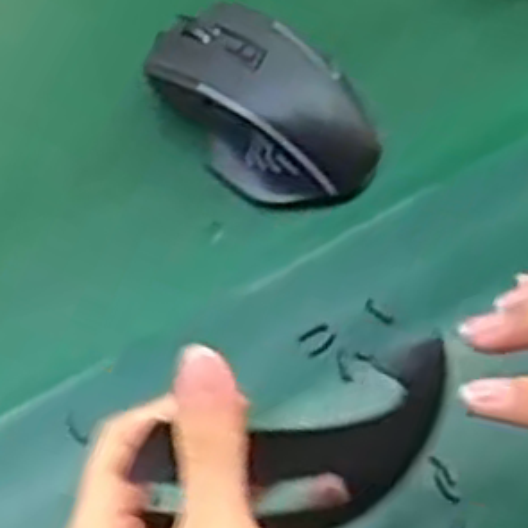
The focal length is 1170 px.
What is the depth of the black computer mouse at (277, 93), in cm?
54.0
